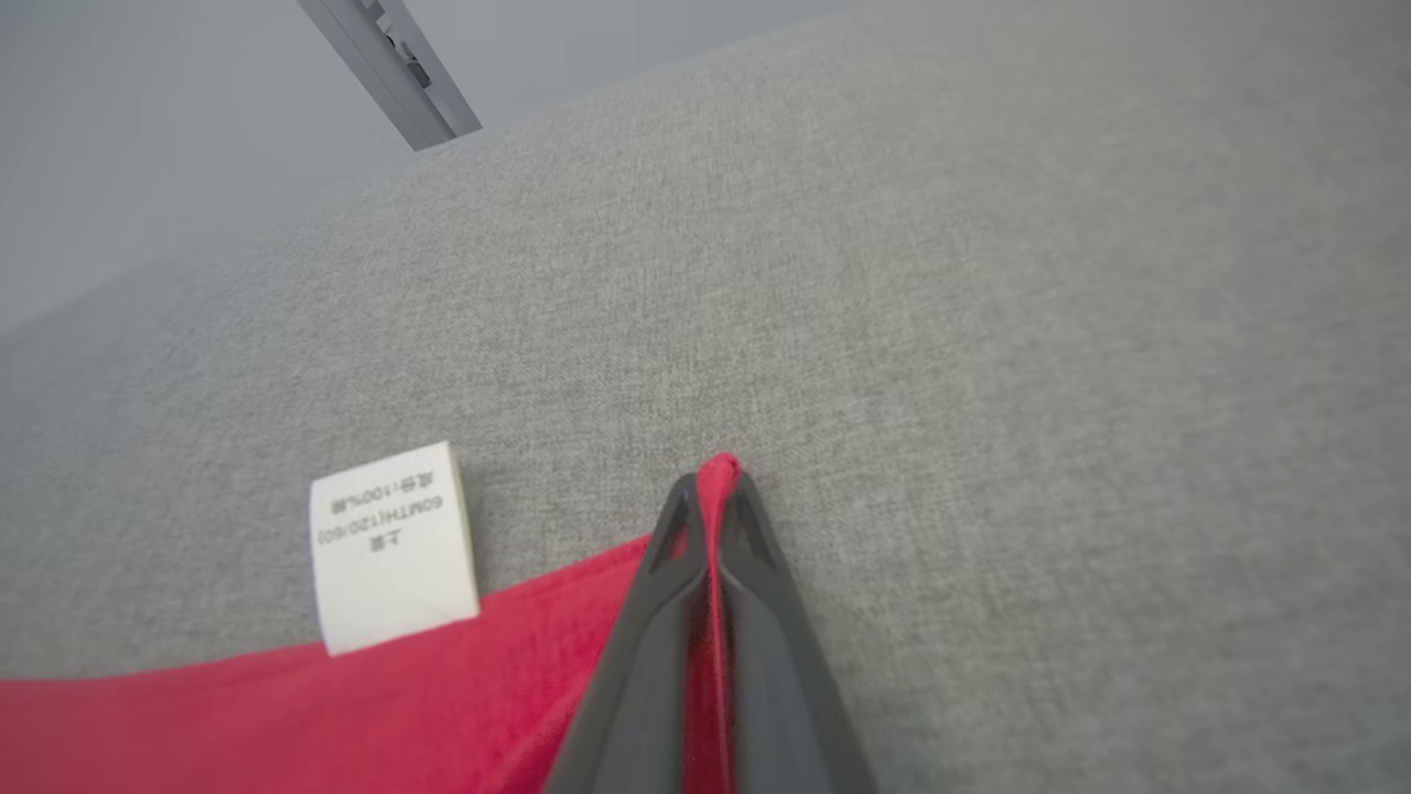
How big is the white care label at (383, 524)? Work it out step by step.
Physical size ≈ 3.1 cm
Edge pixels: (368, 464), (410, 633)
Size in pixels = √((410 − 368)² + (633 − 464)²) = 174 px
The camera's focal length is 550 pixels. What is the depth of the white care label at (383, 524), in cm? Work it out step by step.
Distance = focal length × physical size / size in pixels = 550 × 3.1 / 174 = 9.8 cm
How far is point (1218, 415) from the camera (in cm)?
8.2
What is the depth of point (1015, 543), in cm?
7.8
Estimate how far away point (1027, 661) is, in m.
0.070
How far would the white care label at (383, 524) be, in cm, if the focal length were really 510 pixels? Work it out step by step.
Distance = focal length × physical size / size in pixels = 510 × 3.1 / 174 = 9.1 cm
